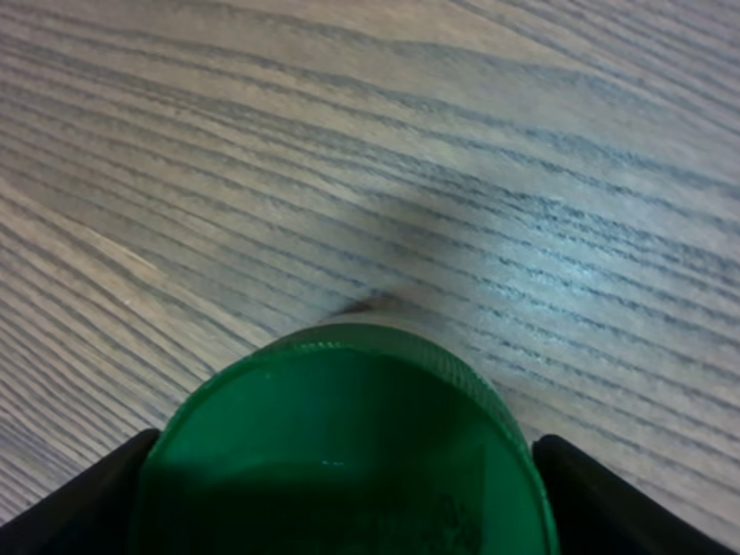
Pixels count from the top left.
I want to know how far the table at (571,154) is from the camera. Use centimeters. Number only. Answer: 15.2
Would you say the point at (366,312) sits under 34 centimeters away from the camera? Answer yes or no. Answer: Yes
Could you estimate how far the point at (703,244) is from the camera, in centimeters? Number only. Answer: 14.7
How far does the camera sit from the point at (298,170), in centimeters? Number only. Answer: 16.2
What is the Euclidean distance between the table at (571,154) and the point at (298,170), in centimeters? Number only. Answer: 8.5
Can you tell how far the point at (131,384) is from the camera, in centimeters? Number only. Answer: 16.8
